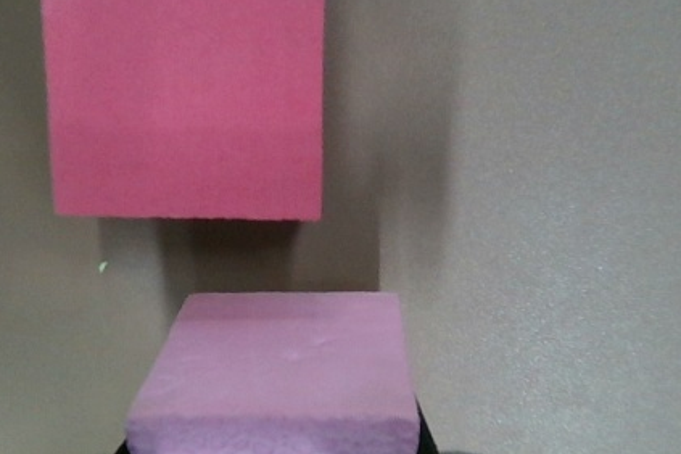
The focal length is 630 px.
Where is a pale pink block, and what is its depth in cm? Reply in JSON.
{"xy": [276, 424], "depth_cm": 11.7}
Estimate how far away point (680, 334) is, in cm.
19.2
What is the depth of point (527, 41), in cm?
18.2
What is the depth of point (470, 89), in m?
0.18
